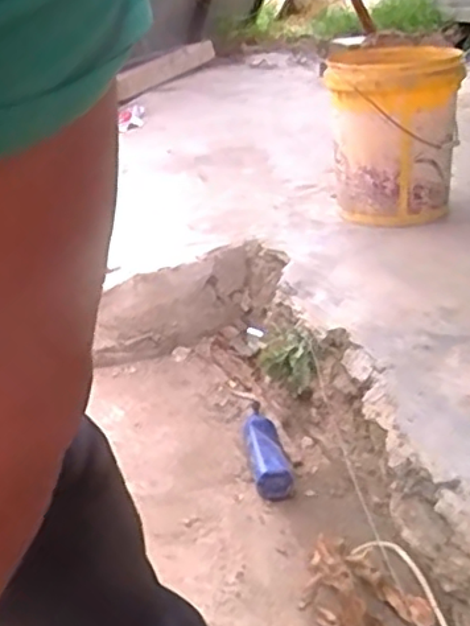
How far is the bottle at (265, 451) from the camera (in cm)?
127.6
